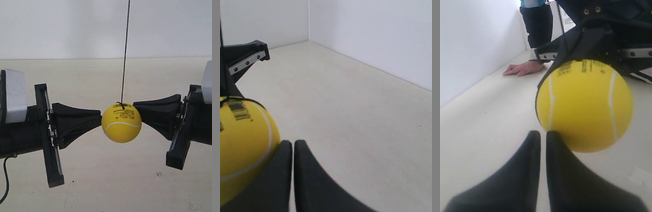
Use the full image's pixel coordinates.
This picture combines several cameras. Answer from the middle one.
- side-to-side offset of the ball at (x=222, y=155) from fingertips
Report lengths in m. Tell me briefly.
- I'd say 0.032 m left.
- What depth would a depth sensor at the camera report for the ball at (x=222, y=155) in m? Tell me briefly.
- Depth: 0.095 m.
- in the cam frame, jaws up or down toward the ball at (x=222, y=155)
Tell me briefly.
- Up, as the camera sees it.
